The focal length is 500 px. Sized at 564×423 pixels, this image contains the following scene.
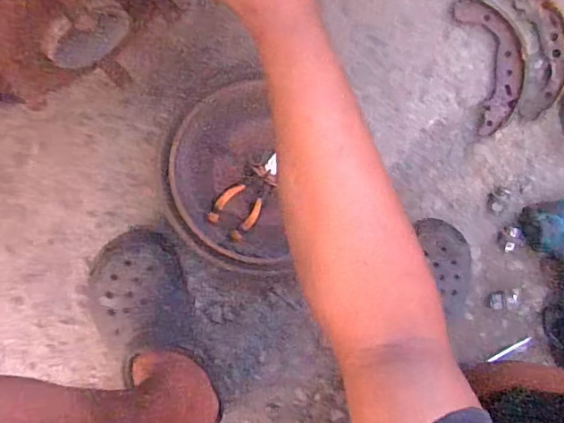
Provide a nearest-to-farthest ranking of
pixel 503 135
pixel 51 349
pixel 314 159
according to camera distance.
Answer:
pixel 314 159 < pixel 503 135 < pixel 51 349

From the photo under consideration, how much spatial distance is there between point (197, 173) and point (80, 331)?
0.820 feet

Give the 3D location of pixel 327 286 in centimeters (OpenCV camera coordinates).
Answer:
(3.1, 4.9, 32.6)

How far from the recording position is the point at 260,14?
0.941 feet

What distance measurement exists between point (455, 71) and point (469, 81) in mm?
24

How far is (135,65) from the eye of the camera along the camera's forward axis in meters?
0.658

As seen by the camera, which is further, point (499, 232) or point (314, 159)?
point (499, 232)

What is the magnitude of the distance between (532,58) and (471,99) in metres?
0.093

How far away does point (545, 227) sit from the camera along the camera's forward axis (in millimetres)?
602

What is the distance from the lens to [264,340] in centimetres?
70.8

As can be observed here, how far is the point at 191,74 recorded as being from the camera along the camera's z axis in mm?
658

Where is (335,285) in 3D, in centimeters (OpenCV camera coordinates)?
(3.6, 4.8, 32.3)

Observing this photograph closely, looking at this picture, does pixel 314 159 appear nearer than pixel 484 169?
Yes

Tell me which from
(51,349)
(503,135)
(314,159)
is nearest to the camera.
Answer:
(314,159)

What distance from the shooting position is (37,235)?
2.258 ft

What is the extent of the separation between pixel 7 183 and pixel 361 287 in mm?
536

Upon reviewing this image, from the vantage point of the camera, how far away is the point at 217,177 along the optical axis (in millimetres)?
684

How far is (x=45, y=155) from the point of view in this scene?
675 mm

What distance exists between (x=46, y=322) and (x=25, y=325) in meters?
0.024

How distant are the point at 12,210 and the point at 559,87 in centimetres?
71.0

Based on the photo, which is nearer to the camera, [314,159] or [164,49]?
[314,159]

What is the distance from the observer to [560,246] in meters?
0.601

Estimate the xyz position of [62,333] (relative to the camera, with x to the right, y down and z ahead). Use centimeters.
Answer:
(-27.4, 15.6, 69.6)
